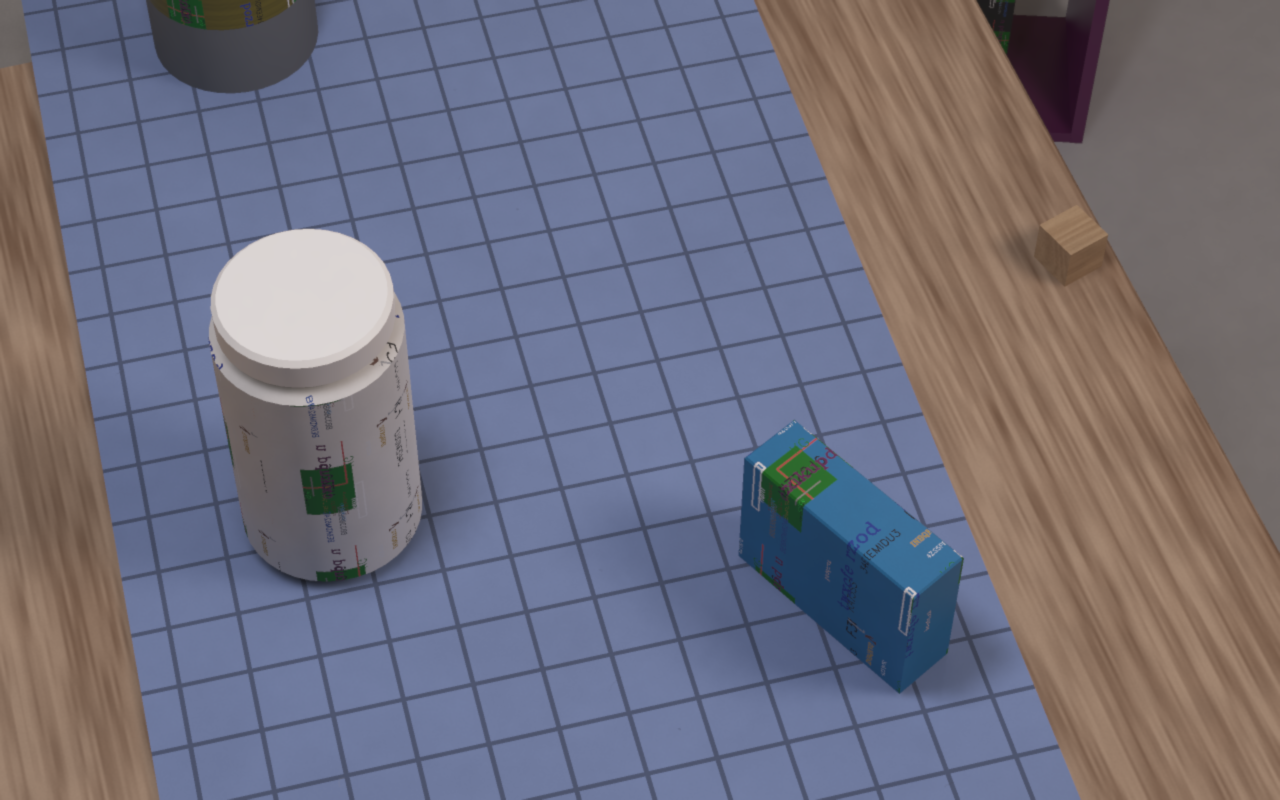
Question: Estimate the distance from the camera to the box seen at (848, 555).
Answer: Roughly 101.4 centimeters from the viewpoint.

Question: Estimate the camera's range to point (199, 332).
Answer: Its depth is about 115.6 centimeters.

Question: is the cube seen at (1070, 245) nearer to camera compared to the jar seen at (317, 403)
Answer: no

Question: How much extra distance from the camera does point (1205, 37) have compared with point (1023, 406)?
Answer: Something like 145.2 centimeters.

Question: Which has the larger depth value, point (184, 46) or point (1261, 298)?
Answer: Probably point (1261, 298).

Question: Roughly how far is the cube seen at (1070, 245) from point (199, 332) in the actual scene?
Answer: approx 37.3 centimeters

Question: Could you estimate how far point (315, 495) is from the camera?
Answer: 102.5 centimeters or so.

